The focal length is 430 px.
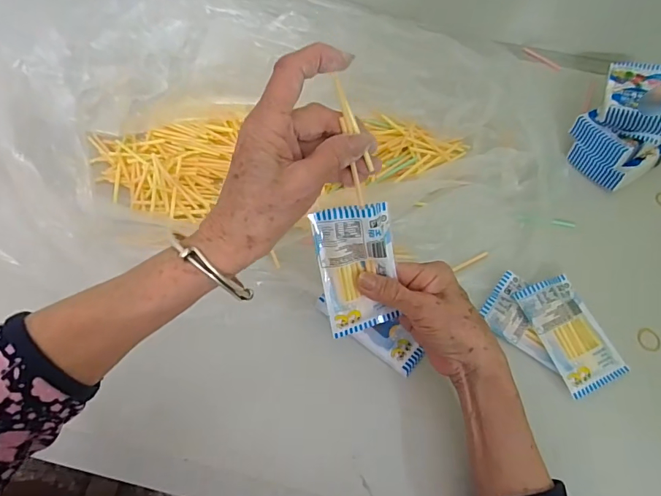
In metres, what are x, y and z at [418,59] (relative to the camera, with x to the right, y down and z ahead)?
(0.110, -0.229, 0.536)

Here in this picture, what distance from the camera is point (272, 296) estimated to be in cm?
41.6

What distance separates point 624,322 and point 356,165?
36.1 centimetres

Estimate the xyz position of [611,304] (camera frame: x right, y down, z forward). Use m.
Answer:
(0.312, 0.062, 0.459)

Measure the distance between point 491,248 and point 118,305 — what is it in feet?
1.142

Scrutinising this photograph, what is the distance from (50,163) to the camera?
38.6 cm

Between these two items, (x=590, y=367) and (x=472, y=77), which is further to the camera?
(x=472, y=77)

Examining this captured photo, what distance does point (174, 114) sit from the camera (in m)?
0.506

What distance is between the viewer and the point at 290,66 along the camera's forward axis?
0.857 ft

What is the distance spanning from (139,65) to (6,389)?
0.353 metres

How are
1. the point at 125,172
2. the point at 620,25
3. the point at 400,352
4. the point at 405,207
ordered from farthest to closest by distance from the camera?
the point at 620,25
the point at 125,172
the point at 405,207
the point at 400,352

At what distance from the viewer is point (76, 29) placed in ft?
1.454

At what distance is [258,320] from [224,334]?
33 mm

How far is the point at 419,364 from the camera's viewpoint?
1.250 feet

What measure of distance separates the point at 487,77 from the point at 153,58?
369 millimetres

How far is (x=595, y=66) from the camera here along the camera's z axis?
55.3cm

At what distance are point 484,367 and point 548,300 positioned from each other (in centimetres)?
12.7

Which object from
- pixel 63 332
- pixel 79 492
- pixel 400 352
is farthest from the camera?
pixel 79 492

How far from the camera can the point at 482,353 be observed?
1.016ft

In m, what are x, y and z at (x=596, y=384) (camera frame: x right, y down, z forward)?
(0.234, 0.120, 0.362)

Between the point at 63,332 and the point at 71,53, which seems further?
the point at 71,53

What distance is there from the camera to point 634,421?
0.426 meters
